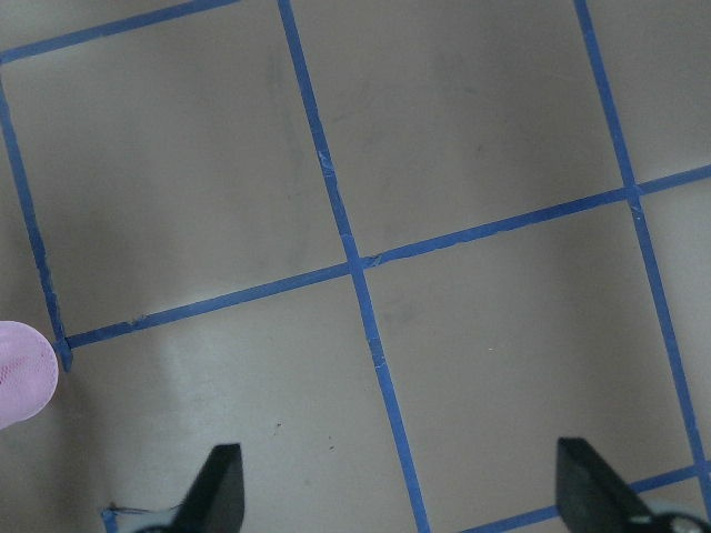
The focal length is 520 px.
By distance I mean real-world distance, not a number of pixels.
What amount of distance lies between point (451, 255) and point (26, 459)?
1.265ft

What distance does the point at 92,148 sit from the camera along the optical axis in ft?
1.377

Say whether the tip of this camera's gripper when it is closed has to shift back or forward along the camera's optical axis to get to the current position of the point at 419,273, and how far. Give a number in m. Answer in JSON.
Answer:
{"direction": "forward", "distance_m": 0.266}

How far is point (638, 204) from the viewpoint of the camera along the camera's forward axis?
16.90 inches

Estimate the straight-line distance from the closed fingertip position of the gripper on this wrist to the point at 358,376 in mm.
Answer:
267

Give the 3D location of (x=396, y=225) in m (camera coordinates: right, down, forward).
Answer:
(0.031, -0.033, 0.425)

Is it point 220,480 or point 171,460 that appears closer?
point 220,480

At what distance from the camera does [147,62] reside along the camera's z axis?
0.421 m

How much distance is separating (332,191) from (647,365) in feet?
0.981

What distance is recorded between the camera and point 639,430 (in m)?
0.430

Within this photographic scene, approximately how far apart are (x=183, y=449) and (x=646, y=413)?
0.383 metres

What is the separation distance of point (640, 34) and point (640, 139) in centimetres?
8.8

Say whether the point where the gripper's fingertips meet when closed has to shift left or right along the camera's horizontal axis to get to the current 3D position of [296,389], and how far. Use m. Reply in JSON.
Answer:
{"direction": "left", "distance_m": 0.062}

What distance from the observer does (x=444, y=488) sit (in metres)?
0.426

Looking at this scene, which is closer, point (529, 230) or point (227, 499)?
point (227, 499)

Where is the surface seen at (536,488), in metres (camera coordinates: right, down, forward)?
(0.148, 0.184, 0.428)

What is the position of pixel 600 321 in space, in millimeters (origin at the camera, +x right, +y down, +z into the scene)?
(201, 46, 429)

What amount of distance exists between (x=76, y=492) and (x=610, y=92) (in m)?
0.550

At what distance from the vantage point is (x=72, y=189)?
419mm

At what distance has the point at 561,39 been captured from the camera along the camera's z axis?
42.8 centimetres

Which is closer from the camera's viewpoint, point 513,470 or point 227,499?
point 227,499

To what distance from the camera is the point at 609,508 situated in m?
0.114

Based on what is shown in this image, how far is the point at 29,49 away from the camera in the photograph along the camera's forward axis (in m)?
0.419

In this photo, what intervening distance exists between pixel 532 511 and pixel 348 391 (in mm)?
183

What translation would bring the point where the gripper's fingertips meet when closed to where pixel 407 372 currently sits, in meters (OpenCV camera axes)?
(0.029, 0.030, 0.265)
